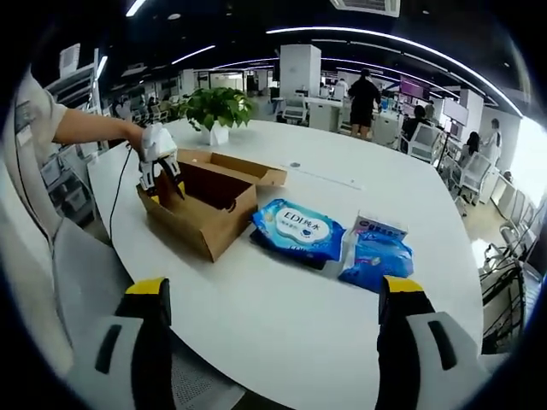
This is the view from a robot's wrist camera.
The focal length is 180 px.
camera to the potted plant distance pls
Answer: ~0.691 m
Measure how far the potted plant seen at (214, 110) and the small blue soft pack seen at (301, 232) are from each other.
Answer: ~0.665 m
If you measured the small blue soft pack seen at (301, 232) with a tape, what would you get along its longest side?
Answer: ~0.173 m
